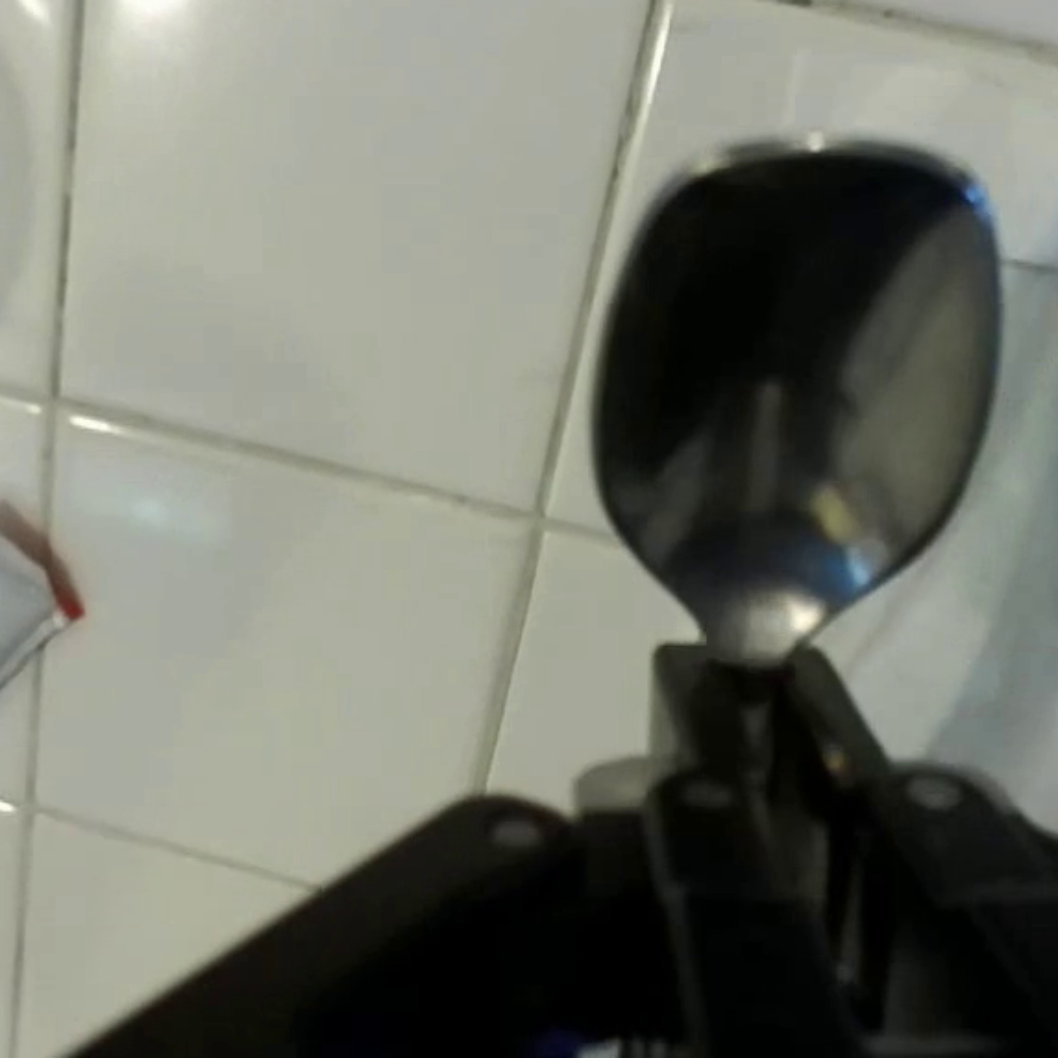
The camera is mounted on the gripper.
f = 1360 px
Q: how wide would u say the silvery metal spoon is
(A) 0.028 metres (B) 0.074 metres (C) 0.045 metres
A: C
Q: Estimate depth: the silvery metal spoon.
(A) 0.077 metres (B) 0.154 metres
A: B
